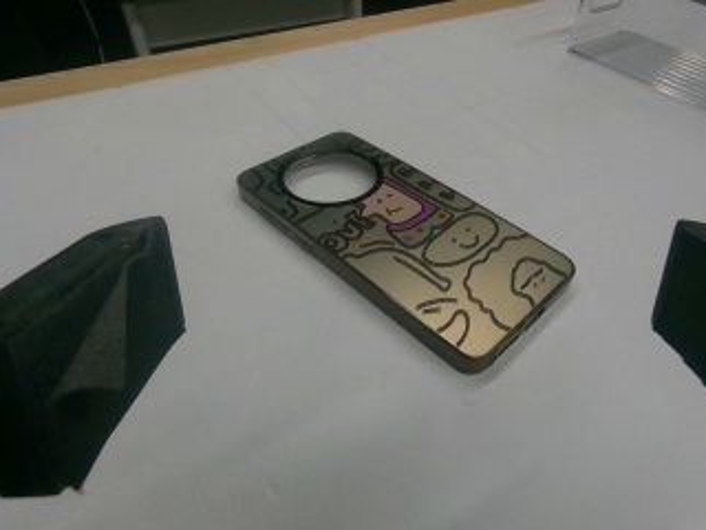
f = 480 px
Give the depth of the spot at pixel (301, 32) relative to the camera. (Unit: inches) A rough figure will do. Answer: About 19 inches from the camera.
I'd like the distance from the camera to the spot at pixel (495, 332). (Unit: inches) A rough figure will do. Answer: Depth: 7 inches.
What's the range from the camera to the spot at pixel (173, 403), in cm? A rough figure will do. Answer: It's 18 centimetres away.
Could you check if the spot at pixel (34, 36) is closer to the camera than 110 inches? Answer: yes
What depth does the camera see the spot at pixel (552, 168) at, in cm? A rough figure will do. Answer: 29 centimetres from the camera.
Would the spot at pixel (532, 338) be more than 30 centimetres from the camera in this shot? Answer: no
